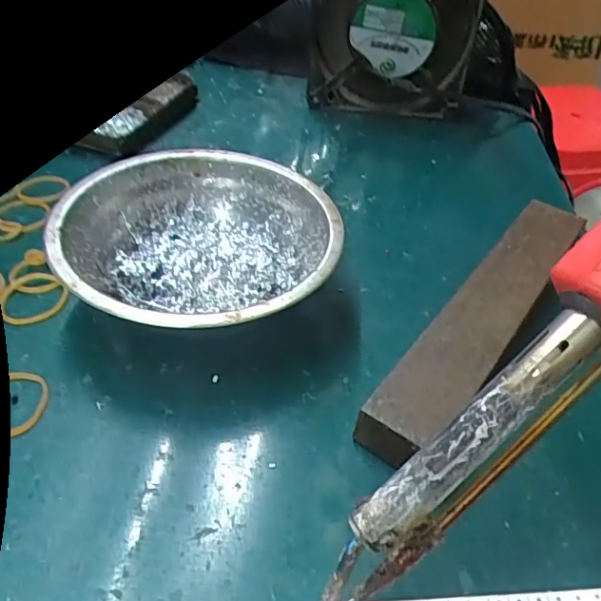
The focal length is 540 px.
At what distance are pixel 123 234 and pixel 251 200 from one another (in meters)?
0.069

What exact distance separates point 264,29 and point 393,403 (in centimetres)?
37.4

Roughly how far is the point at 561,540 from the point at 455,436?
0.080m

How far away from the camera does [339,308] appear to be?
26.4 centimetres

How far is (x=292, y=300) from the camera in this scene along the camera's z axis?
21.3cm

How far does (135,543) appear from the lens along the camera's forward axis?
177mm

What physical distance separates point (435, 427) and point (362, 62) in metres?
0.296

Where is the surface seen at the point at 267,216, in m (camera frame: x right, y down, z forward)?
(-0.018, -0.045, 0.290)

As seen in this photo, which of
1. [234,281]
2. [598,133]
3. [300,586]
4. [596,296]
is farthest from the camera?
[598,133]

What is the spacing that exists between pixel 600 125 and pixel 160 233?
1.127m

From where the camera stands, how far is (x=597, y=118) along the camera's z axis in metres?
1.110

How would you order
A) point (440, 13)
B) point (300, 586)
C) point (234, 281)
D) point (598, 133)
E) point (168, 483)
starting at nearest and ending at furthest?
point (300, 586) < point (168, 483) < point (234, 281) < point (440, 13) < point (598, 133)

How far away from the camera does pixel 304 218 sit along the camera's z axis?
0.272m

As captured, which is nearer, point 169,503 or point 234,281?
point 169,503

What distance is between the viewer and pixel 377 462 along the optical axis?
0.674 feet

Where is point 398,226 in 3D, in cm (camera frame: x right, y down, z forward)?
(5.8, -4.3, 31.7)

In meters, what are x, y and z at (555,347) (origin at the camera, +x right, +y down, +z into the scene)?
(0.068, 0.013, 0.145)

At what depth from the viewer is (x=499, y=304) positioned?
24.7 centimetres

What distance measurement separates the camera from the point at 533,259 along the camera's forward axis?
0.887ft

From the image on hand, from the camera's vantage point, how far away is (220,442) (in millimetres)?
207

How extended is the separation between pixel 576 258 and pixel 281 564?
12.9 centimetres

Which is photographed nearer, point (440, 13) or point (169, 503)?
point (169, 503)

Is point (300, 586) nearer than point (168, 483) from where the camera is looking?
Yes
